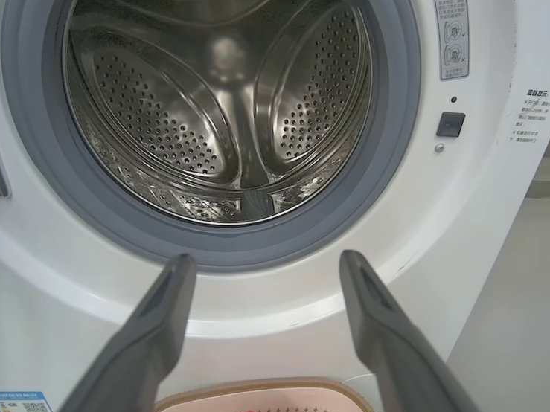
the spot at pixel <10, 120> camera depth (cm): 30.2
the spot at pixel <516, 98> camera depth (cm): 31.5
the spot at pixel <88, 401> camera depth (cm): 6.0
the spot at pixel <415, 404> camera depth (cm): 6.0
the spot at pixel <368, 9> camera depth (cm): 29.1
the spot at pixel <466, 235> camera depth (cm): 38.1
